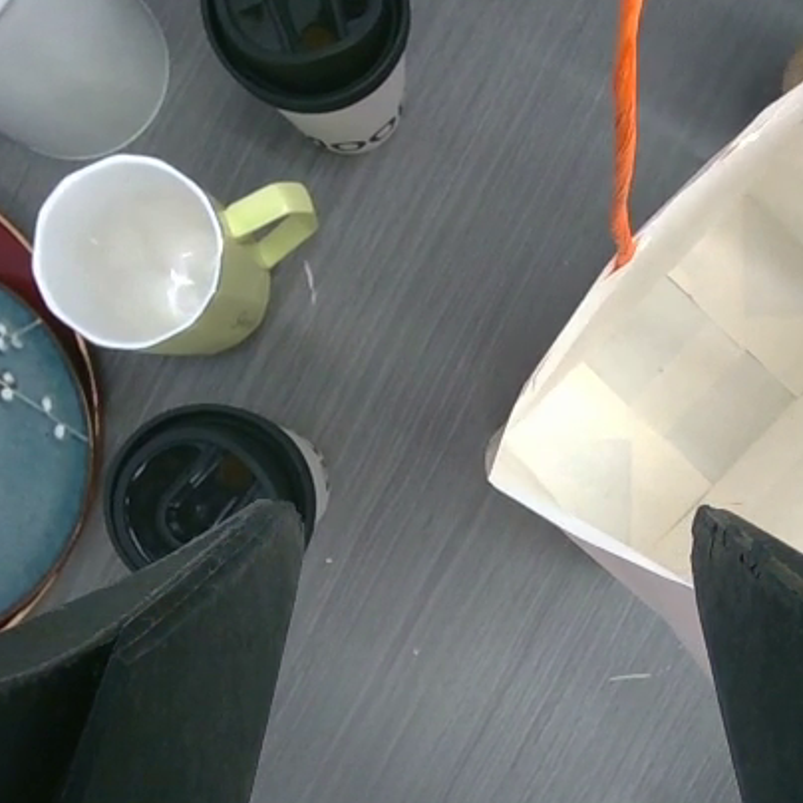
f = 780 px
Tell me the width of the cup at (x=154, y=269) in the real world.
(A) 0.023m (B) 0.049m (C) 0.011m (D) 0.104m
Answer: (D)
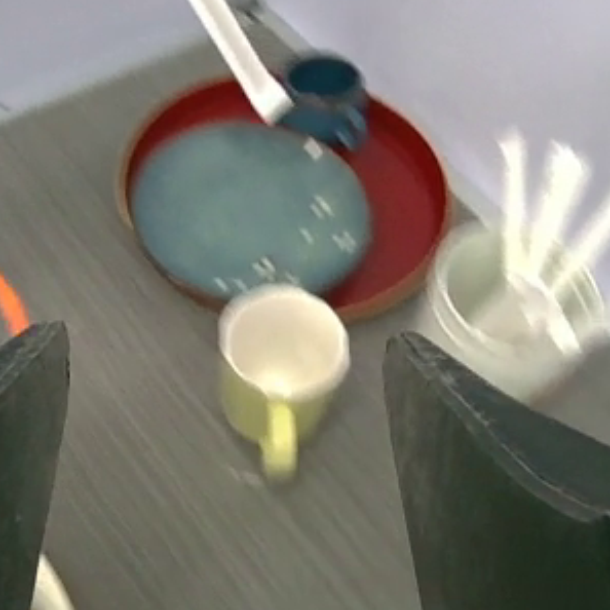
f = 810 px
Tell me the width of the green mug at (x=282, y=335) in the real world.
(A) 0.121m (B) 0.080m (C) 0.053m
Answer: (B)
